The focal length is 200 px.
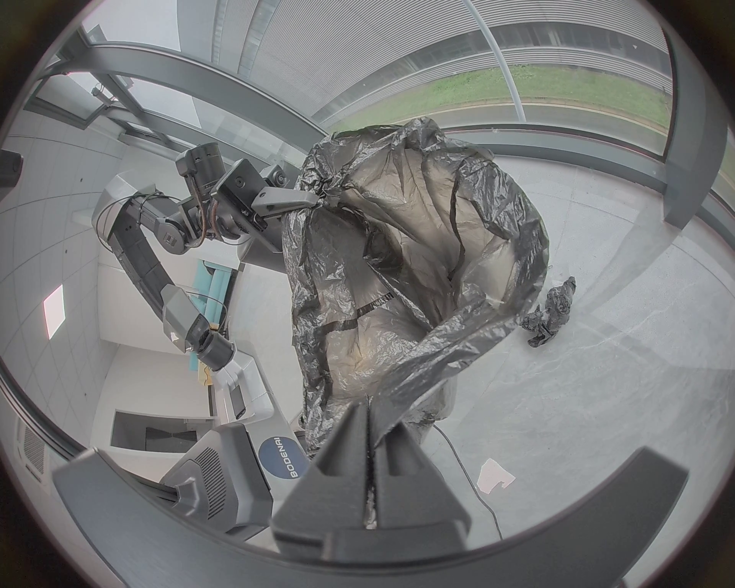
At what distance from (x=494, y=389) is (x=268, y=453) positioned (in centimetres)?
47.3

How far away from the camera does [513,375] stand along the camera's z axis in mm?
372

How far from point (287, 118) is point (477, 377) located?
1.35m

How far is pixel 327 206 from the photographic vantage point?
16.1cm

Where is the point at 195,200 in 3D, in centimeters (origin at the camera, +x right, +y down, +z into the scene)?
(-24.1, -13.4, 20.8)

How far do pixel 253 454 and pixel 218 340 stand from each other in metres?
0.33

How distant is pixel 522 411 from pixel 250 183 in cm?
61.7

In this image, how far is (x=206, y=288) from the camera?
11.232ft

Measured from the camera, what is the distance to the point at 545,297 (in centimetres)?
31.8

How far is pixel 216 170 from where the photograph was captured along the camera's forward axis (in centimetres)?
19.4

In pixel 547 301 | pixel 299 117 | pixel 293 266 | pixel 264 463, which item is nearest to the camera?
pixel 293 266

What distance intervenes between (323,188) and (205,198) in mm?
187

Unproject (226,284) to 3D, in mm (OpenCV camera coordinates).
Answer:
(-2704, -214, 3349)

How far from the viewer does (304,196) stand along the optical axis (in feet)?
0.51

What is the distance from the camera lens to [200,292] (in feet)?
11.21

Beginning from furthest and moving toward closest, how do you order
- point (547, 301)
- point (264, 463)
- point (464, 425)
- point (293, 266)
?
point (464, 425) → point (547, 301) → point (264, 463) → point (293, 266)

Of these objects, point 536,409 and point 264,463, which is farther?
point 536,409

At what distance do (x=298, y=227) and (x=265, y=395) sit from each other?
0.36 m

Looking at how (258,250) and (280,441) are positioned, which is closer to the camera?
(280,441)

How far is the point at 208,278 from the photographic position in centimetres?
336.6

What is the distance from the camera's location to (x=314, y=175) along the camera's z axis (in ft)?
0.51

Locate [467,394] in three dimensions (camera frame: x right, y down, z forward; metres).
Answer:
(0.252, 0.245, 0.436)
